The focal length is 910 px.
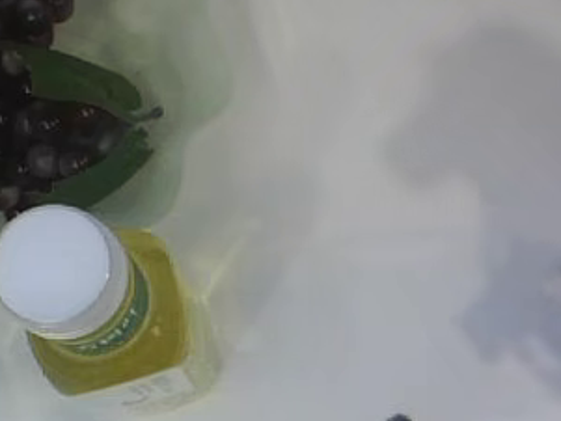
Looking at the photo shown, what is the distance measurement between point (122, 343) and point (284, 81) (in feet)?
0.78

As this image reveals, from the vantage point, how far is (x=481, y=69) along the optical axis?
516 mm

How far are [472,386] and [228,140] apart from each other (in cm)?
18.4

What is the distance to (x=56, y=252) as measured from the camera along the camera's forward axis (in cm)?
27.9

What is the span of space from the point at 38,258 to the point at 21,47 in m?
0.20

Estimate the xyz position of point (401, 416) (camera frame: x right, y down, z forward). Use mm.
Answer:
(61, 104, 460)

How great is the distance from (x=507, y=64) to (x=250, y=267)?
7.11 inches

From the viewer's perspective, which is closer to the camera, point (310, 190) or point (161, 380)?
point (161, 380)

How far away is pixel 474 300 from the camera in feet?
1.56

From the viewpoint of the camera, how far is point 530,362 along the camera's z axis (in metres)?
0.47

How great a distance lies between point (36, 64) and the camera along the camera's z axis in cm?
43.3

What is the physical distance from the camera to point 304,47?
0.52 meters

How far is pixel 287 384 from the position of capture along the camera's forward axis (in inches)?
18.37

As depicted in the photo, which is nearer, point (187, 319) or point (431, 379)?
point (187, 319)

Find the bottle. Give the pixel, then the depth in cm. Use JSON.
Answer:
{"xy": [101, 317], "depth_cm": 28.7}

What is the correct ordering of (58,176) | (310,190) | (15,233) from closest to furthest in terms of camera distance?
(15,233)
(58,176)
(310,190)

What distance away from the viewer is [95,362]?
32.9 cm

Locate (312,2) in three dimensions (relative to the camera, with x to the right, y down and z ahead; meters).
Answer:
(0.018, -0.117, 0.531)
